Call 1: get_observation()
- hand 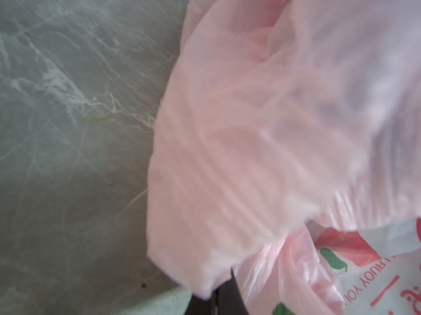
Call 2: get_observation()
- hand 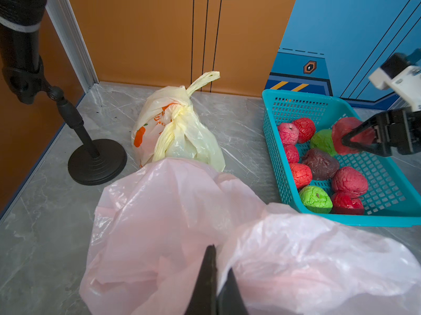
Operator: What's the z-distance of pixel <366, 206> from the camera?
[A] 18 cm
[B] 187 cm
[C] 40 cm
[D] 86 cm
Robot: [C] 40 cm
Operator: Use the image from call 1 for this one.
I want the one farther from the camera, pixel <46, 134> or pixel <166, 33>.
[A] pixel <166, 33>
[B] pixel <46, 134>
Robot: [A] pixel <166, 33>
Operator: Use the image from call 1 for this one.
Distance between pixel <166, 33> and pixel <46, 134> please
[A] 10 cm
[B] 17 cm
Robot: [A] 10 cm
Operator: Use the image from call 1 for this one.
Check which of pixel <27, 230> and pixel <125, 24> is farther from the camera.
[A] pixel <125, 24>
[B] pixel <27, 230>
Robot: [A] pixel <125, 24>
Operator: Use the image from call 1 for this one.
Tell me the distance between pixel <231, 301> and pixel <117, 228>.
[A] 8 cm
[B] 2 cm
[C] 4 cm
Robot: [A] 8 cm
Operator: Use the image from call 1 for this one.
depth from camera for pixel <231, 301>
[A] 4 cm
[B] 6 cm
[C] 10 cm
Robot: [B] 6 cm
